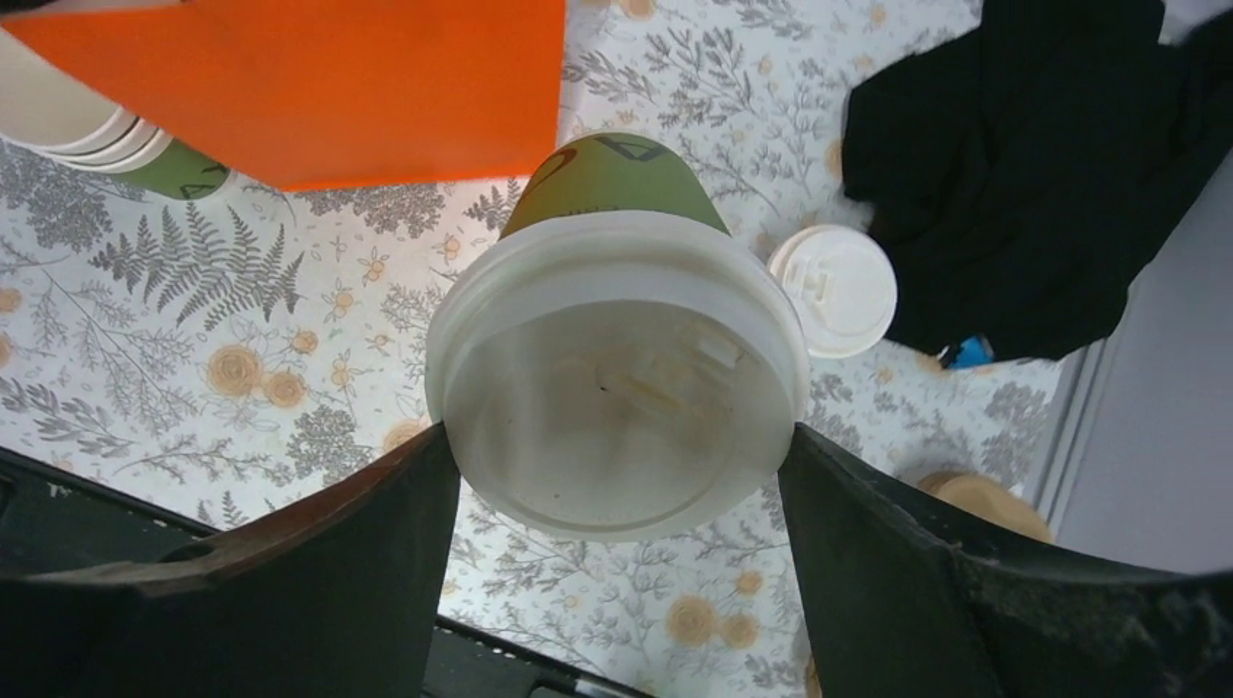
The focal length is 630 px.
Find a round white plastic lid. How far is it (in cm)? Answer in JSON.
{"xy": [832, 269], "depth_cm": 40.8}
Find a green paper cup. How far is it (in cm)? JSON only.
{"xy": [614, 170], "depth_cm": 17.0}
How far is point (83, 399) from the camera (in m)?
0.472
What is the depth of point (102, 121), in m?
0.349
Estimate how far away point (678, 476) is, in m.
0.149
